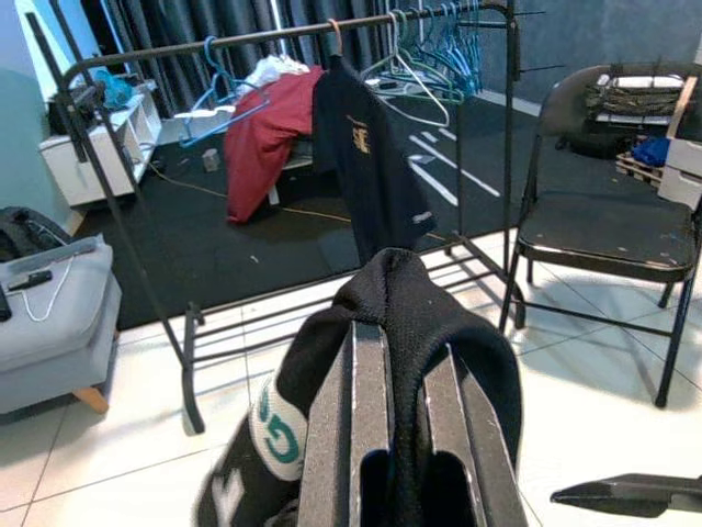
Q: Distance from camera: which is greater, the dark shirt at x=368, y=165 or pixel x=231, y=352?
A: Pixel x=231, y=352 lies farther out.
Q: Say the depth of the cloth at x=274, y=434. Answer in m. A rough figure will do.
A: 0.12 m from the camera.
Q: How far off is pixel x=366, y=270 from whoever took this picture, in m? A rough figure will do.
A: Maybe 0.12 m.
